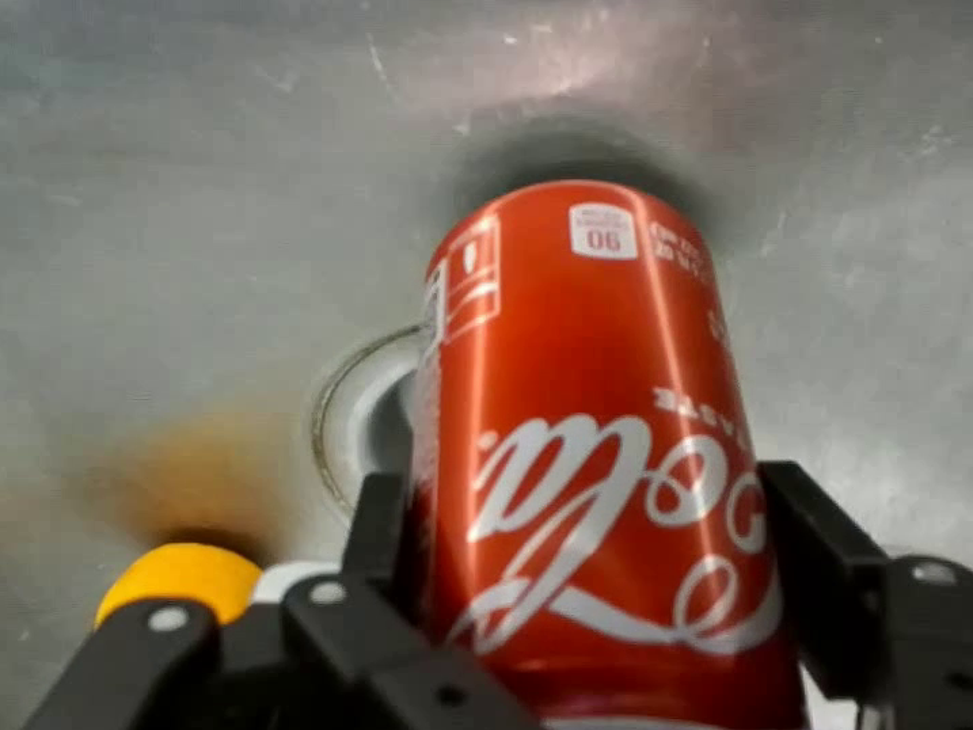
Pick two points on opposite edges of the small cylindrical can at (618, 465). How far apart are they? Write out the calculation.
Physical span ≈ 5.1 cm
Endpoints: (414, 508), (749, 439)
Span in the image = √((749 - 414)² + (508 - 439)²) = 342 px
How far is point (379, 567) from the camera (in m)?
0.13
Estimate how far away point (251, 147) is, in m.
0.20
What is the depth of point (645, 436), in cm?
13.9
